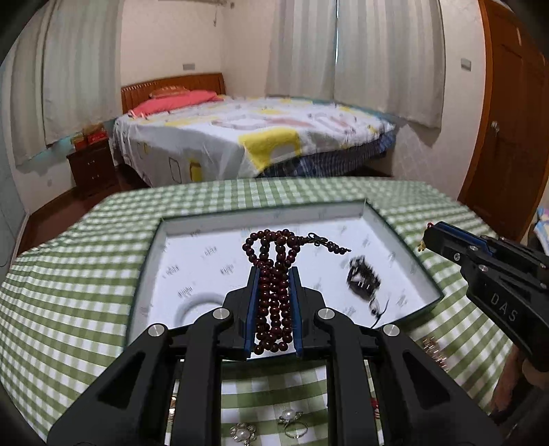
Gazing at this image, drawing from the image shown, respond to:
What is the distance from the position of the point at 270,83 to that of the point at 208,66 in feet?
3.558

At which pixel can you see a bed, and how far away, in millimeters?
(257, 137), 526 millimeters

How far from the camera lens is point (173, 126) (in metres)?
0.694

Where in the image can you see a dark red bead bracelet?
(275, 298)

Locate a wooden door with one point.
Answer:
(508, 120)

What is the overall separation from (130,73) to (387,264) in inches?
106.11

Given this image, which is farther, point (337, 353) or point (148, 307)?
point (148, 307)

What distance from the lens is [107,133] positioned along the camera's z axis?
1.521 metres

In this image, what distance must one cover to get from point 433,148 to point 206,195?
166.6 cm

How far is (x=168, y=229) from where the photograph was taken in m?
0.292

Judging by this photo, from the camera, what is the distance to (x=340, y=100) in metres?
1.536

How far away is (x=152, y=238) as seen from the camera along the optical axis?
248 mm

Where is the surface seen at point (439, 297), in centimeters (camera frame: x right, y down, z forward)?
(18.7, 8.7, 17.5)

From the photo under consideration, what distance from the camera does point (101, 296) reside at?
0.195m

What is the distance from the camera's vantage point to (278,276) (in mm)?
122

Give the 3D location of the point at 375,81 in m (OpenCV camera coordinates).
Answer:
(0.761, -1.061, 1.212)

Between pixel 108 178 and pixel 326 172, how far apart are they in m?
1.960

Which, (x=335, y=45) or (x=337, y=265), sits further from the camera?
(x=335, y=45)

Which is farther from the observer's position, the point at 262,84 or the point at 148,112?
the point at 262,84

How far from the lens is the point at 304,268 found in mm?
256
